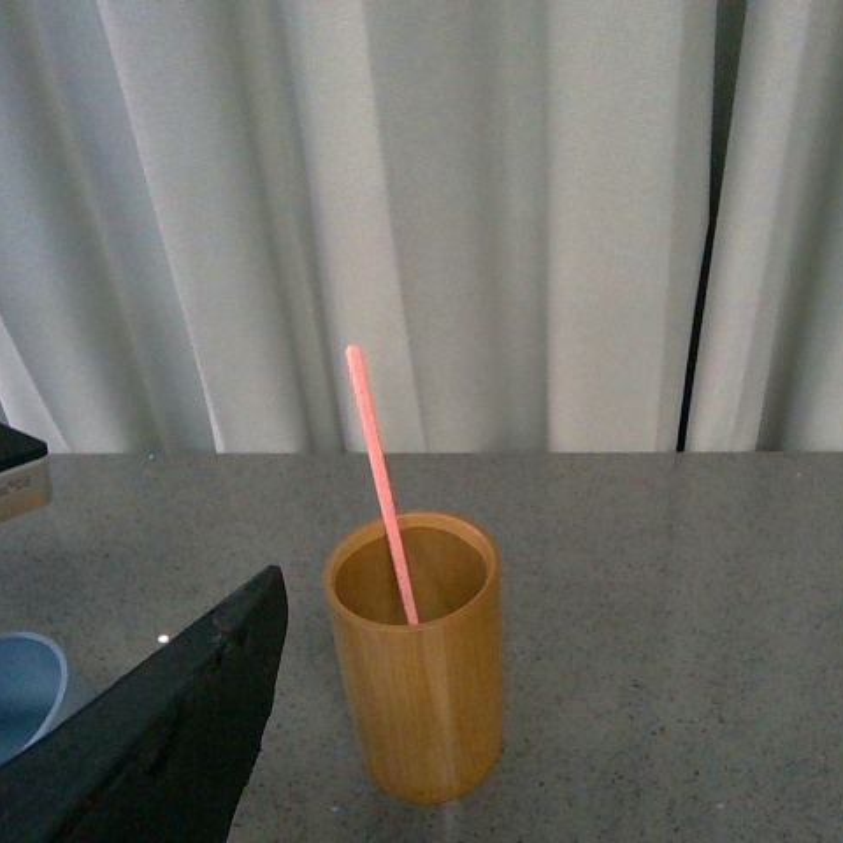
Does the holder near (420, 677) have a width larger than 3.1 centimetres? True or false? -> true
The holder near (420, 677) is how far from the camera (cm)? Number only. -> 30.0
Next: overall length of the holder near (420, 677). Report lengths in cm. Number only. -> 14.5
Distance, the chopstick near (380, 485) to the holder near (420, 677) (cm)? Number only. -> 9.2
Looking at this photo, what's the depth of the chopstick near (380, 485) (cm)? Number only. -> 34.1
